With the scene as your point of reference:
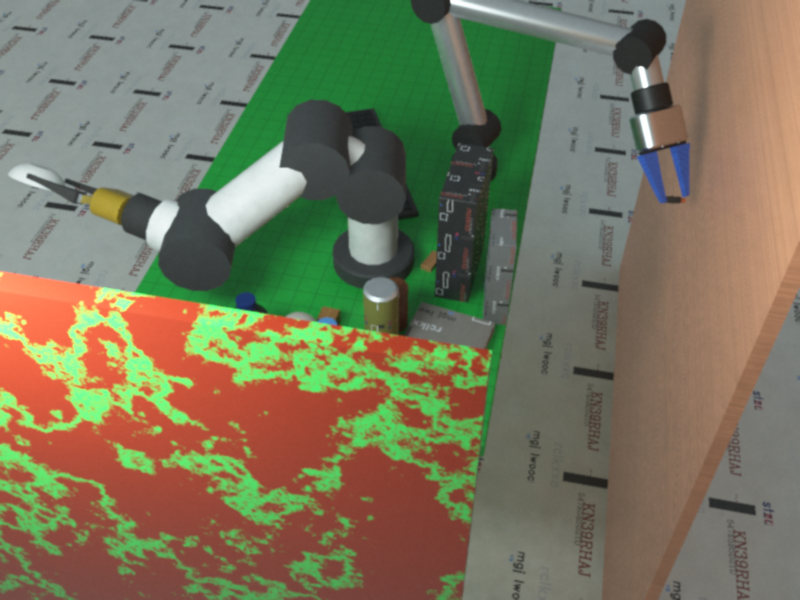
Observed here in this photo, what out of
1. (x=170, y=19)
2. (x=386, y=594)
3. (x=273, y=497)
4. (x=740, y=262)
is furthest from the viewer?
(x=170, y=19)

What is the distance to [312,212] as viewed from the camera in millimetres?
1671

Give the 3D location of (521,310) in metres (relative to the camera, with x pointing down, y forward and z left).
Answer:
(0.031, 2.672, -0.364)

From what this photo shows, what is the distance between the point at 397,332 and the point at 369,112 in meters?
0.66

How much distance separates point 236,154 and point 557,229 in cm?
142.0

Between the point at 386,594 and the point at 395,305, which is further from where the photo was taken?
the point at 395,305

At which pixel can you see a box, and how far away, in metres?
[500,265], 1.377 metres

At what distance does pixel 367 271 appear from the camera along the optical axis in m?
1.51

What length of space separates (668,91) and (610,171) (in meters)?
1.68

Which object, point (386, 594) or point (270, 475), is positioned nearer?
point (270, 475)

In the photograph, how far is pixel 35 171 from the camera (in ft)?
4.64

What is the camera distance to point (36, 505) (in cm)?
93.0

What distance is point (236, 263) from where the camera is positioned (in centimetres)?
157.1

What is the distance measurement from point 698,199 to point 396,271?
1.800 ft

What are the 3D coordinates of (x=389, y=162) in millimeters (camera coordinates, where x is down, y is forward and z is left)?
(-214, 1385, 16)

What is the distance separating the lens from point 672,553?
1.38 m

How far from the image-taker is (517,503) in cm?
220.2

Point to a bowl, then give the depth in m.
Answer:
[35, 171], 1.415 m

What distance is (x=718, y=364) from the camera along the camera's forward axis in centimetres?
120.9
